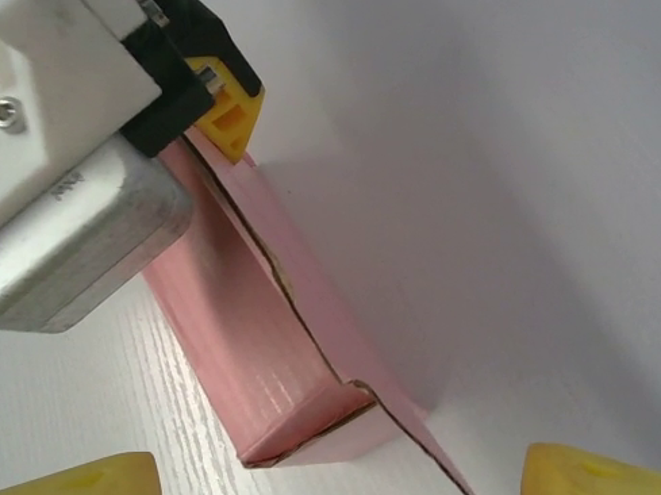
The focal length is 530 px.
(1) What is the depth value of pixel (549,149) (centimetres)?
Solution: 24.3 centimetres
(2) Please tell me the depth of pixel (499,445) as seen from the camera. [centimetres]
Solution: 20.6 centimetres
(3) what depth is pixel (266,111) at
[centimetres]
Solution: 28.8 centimetres
(4) Estimate the distance that separates pixel (546,65) and pixel (266,111). [centimetres]
Solution: 14.3 centimetres
